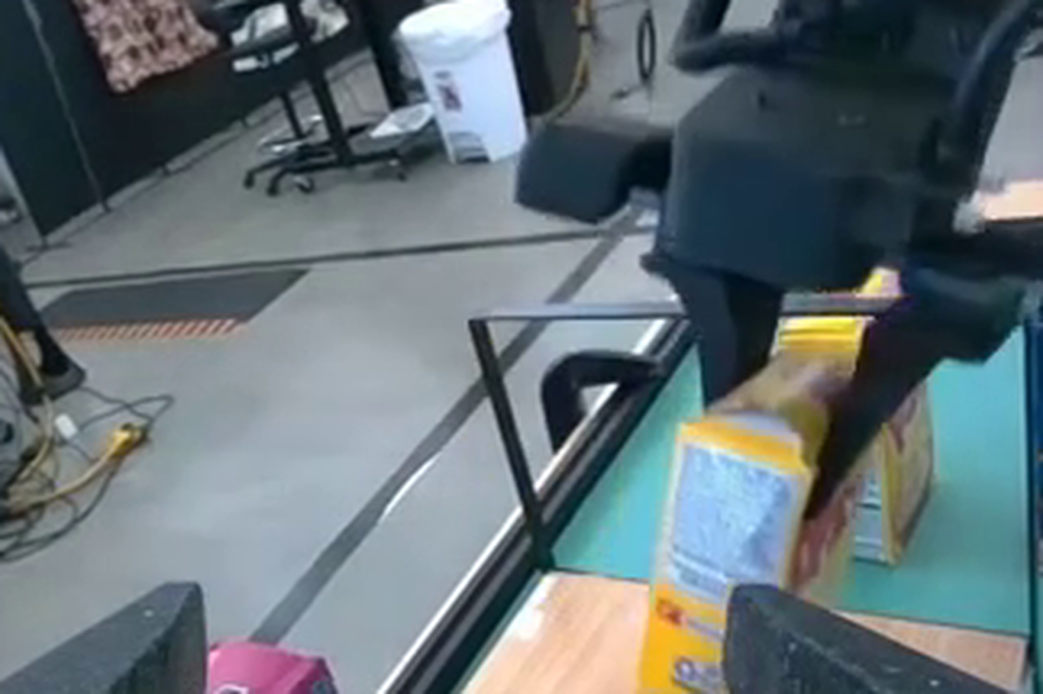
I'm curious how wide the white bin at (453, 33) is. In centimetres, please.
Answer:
36.7 centimetres
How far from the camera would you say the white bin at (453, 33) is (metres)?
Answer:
4.124 metres
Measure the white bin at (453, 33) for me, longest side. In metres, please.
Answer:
0.606 metres
